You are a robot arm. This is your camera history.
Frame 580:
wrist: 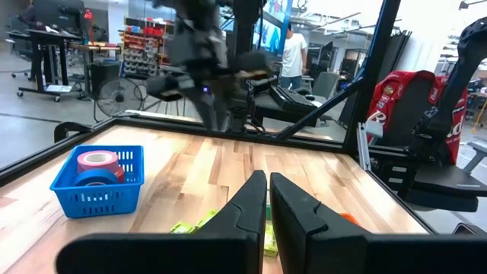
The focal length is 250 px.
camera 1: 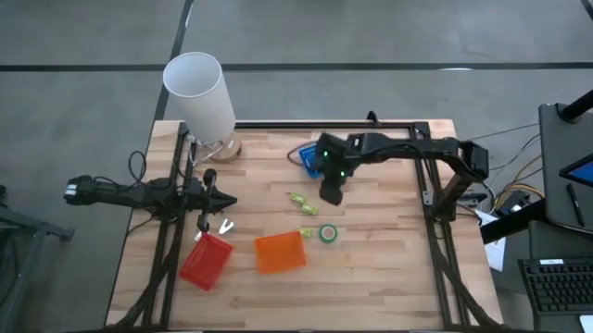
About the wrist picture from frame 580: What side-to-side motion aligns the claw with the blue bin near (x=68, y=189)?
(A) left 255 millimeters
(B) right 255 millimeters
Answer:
(A)
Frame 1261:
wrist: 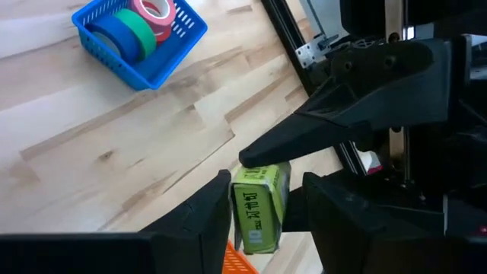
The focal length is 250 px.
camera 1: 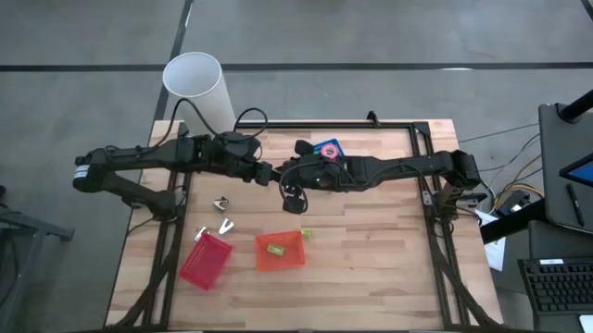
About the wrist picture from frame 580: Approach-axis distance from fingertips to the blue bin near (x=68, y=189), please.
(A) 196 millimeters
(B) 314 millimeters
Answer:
(A)
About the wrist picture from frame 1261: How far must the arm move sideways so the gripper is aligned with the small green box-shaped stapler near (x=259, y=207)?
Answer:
Left 5 millimeters
